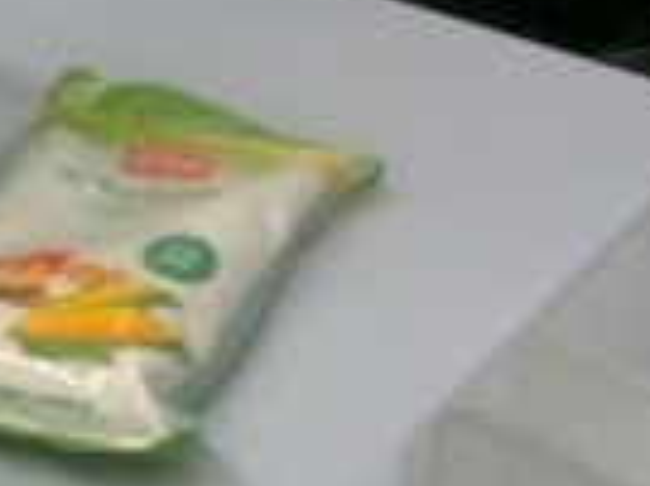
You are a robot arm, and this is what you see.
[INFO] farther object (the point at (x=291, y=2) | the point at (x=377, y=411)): The point at (x=291, y=2).
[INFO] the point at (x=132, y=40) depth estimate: 59 cm.
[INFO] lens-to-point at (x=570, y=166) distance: 48 cm.
